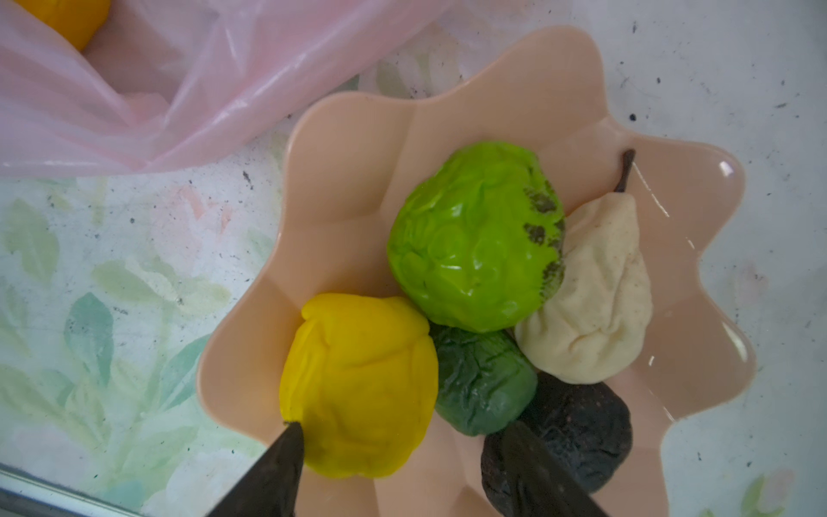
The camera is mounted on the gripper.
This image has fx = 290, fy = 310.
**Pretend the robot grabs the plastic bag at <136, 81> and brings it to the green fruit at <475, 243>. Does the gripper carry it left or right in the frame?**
right

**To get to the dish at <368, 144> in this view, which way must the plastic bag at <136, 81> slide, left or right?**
right

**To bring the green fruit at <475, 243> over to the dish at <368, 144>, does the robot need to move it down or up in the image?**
up

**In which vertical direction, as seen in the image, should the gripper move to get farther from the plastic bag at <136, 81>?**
down

